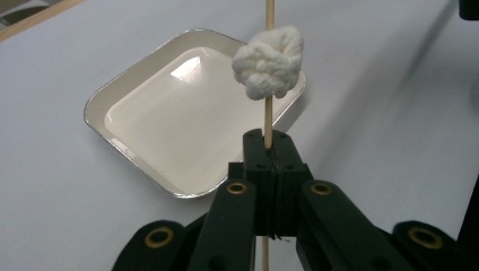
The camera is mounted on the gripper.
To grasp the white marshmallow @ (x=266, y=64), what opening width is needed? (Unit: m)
0.026 metres

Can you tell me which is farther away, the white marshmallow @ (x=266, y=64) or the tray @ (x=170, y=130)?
The tray

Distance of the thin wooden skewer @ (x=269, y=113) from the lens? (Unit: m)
0.098 metres

